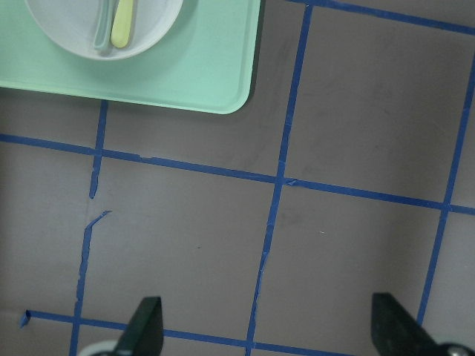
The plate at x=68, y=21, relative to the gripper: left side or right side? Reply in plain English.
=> Relative to the gripper, the plate at x=68, y=21 is on the left.
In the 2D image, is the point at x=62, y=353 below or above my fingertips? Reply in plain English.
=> In the 2D image, the point at x=62, y=353 is below the fingertips.
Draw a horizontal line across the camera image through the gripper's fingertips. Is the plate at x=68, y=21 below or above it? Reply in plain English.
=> In the camera image, the plate at x=68, y=21 is above the gripper's fingertips.
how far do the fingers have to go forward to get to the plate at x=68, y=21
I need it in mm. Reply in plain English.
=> Looking down the gripper's axis, the fingertips are behind the plate at x=68, y=21 by 301 mm.
